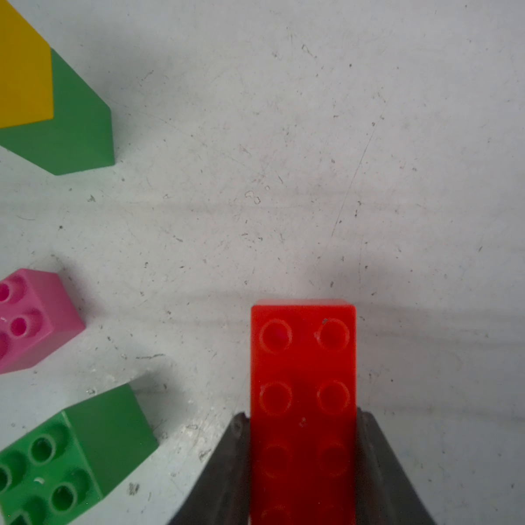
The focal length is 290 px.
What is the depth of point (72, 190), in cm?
15.3
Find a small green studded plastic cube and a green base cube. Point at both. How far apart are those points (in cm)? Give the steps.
Small green studded plastic cube: pixel (59, 469), depth: about 9.8 cm
Green base cube: pixel (68, 143), depth: about 13.2 cm
Difference in the image plane: about 11.7 cm
Depth difference = 13.2 - 9.8 = 3.4 cm
Distance = sqrt(difference in the image plane^2 + depth difference^2) = sqrt(11.7^2 + 3.4^2) = 12.2 cm
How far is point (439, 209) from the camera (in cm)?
15.1
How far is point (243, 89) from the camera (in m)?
0.162
